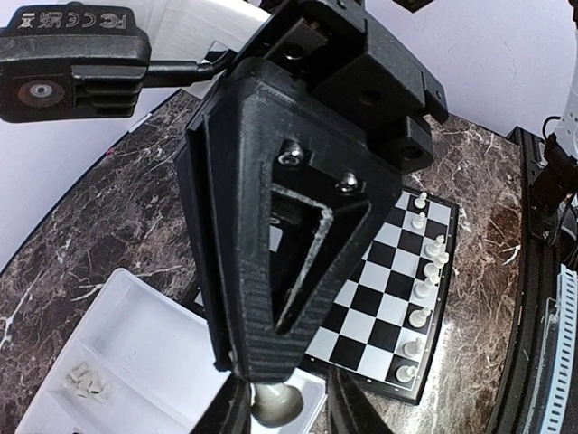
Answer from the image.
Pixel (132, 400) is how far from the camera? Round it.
28 centimeters
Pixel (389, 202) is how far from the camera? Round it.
10 centimeters
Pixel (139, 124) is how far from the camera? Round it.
57 centimeters
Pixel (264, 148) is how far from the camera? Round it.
8 centimeters
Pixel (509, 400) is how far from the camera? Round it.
25 centimeters
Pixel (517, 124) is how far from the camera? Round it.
54 centimeters
